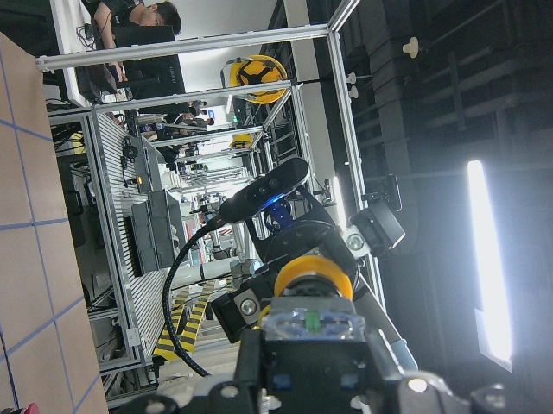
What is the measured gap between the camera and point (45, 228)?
3.448 feet

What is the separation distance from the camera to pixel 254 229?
343 mm

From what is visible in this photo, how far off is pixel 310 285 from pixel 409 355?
0.855ft

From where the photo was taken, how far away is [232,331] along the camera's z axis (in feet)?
0.829

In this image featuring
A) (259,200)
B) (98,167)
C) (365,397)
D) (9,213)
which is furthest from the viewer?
(98,167)

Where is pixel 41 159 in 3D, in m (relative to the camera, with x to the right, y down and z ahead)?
(-0.660, -0.135, 1.110)

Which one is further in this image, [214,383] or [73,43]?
[73,43]

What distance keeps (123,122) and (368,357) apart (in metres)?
2.619

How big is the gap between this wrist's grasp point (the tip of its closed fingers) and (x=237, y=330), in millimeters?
101

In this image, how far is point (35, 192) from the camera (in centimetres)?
103.2

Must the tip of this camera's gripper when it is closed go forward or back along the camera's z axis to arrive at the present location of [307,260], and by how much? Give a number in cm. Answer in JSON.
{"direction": "forward", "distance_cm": 9.6}

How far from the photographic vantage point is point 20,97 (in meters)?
1.047

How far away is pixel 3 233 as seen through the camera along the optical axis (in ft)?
2.744

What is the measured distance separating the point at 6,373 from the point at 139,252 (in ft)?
4.311

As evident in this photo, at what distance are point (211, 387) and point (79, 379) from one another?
1.179 meters

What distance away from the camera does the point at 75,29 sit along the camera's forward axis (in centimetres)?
209.0

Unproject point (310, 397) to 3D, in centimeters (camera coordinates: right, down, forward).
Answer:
(0.9, 5.2, 11.1)

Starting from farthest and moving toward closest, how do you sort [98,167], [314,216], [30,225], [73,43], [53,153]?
[73,43], [98,167], [53,153], [30,225], [314,216]

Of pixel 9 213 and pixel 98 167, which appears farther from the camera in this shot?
pixel 98 167

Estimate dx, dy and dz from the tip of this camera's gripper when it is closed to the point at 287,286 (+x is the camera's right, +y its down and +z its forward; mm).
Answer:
(-8, -12, 70)

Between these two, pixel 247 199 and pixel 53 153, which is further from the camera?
pixel 53 153

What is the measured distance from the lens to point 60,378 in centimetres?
96.8

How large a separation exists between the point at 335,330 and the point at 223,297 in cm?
13.6

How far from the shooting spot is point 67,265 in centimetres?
116.0

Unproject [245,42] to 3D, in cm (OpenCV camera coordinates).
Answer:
(-11.7, -58.8, 141.8)

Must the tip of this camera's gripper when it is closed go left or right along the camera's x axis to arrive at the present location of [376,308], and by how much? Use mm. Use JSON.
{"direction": "right", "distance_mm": 91}

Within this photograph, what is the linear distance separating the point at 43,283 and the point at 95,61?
732 mm
